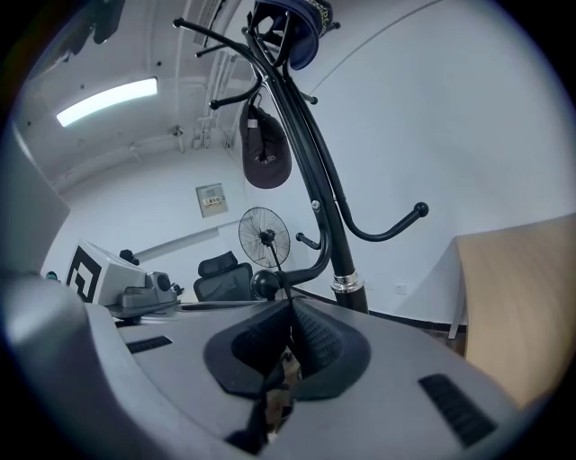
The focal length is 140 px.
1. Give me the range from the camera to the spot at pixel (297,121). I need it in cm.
roughly 17.3 cm
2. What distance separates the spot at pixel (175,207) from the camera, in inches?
roughly 72.4 in
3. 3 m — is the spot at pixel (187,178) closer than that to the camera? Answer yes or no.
yes
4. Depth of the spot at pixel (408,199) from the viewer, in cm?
roughly 67.1 cm
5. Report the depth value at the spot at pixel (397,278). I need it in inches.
roughly 34.1 in
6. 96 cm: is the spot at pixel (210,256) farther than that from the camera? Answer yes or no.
yes
